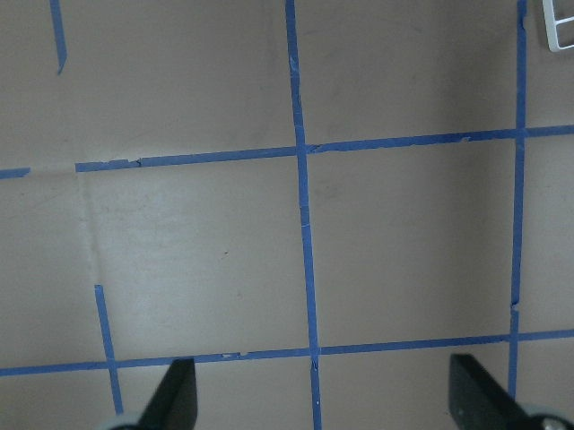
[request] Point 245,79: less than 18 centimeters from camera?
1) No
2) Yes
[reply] 1
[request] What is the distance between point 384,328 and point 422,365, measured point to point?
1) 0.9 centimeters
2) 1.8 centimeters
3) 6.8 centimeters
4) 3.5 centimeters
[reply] 3
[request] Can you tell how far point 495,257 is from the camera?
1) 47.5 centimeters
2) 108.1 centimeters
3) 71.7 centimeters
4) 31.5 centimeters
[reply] 1
